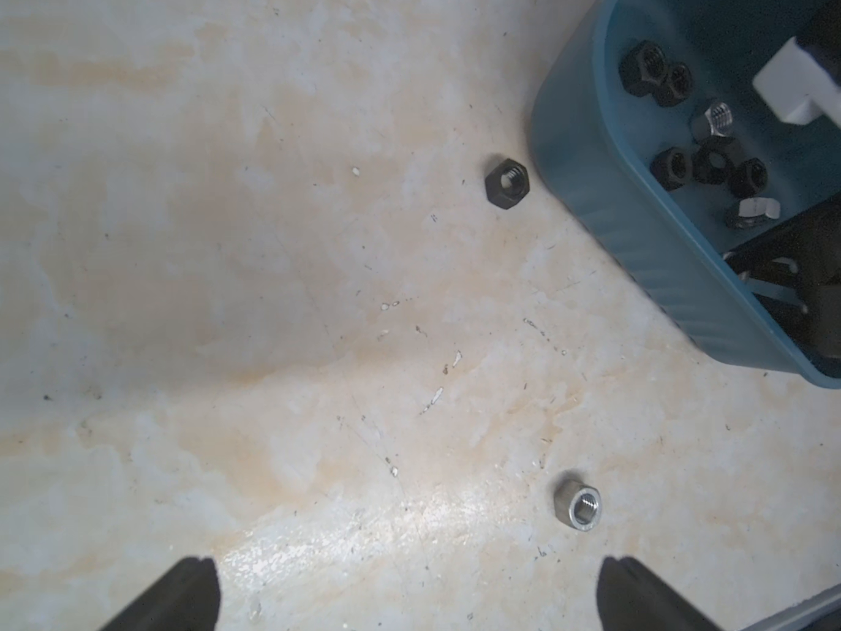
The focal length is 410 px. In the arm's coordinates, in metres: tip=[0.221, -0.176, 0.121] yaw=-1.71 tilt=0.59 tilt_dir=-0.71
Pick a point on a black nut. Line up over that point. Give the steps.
Black nut: at (645, 62)
Spot straight below the gripper: (318, 449)
Offset right in the picture ≈ 0.193 m
Offset up in the picture ≈ 0.205 m
Picture right, in the arm's axes = (cos(yaw), sin(yaw)) = (cos(-1.71), sin(-1.71)) = (-0.139, -0.990)
Picture up, in the arm's axes = (-sin(yaw), cos(yaw)) = (0.990, -0.139)
Move = offset right × picture right + offset up × picture up = 0.193 × (-0.139, -0.990) + 0.205 × (0.990, -0.139) = (0.176, -0.220) m
New position = tip + move = (0.221, -0.176) + (0.176, -0.220) = (0.397, -0.396) m
Distance to move = √(0.176² + (-0.220)²) = 0.282 m
Lined up before the move (within 0.02 m)? 0.282 ≥ 0.02, so no
